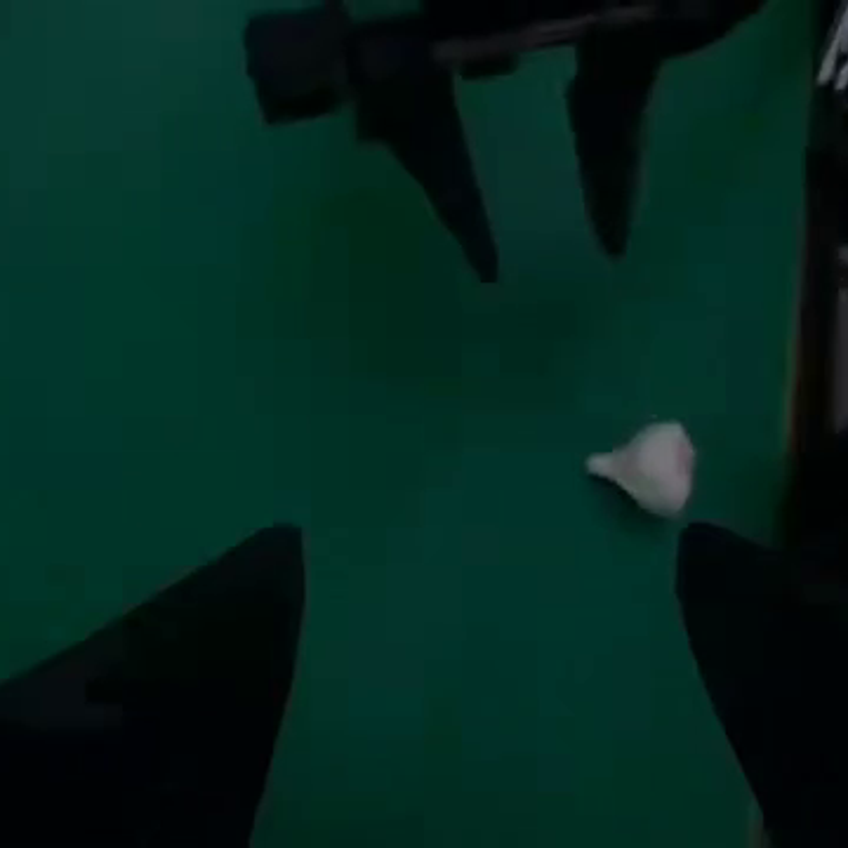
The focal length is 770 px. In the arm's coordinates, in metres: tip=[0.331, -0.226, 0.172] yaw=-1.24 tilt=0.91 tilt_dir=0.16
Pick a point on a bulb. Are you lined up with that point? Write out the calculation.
Bulb: at (648, 467)
Going straight down, the gripper lands at: (351, 749)
Gap right in the picture ~ 0.110 m
Gap up in the picture ~ 0.104 m
Picture right, in the arm's axes = (cos(yaw), sin(yaw)) = (cos(-1.24), sin(-1.24)) = (0.325, -0.946)
Picture up, in the arm's axes = (-sin(yaw), cos(yaw)) = (0.946, 0.325)
Move = gap right * picture right + gap up * picture up = 0.110 * (0.325, -0.946) + 0.104 * (0.946, 0.325) = (0.134, -0.070) m
Target = tip + move = (0.331, -0.226) + (0.134, -0.070) = (0.465, -0.296) m
Length of the move = sqrt(0.134**2 + (-0.070)**2) = 0.151 m
Lined up (within 0.02 m)? 0.151 >= 0.02, so no
